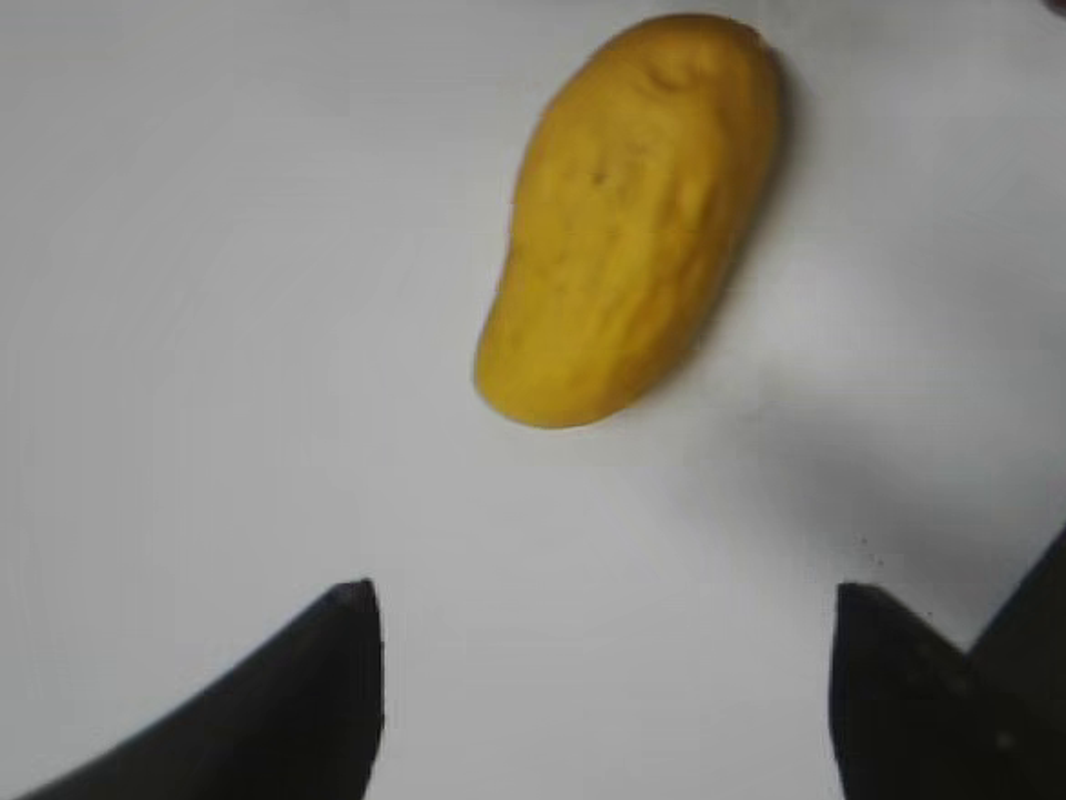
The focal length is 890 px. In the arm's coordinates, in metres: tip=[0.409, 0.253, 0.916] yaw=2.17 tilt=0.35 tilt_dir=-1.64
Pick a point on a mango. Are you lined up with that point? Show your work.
Mango: at (631, 215)
Going straight down, the gripper lands at: (743, 432)
Offset right in the picture: about -0.026 m
Offset up in the picture: about 0.064 m
Picture right, in the arm's axes = (cos(yaw), sin(yaw)) = (cos(2.17), sin(2.17)) = (-0.564, 0.826)
Picture up, in the arm's axes = (-sin(yaw), cos(yaw)) = (-0.826, -0.564)
Move = offset right * picture right + offset up * picture up = -0.026 * (-0.564, 0.826) + 0.064 * (-0.826, -0.564) = (-0.038, -0.058) m
New position = tip + move = (0.409, 0.253) + (-0.038, -0.058) = (0.371, 0.195) m
Distance to move = sqrt((-0.038)^2 + (-0.058)^2) = 0.069 m
Lined up (within 0.02 m)? 0.069 >= 0.02, so no
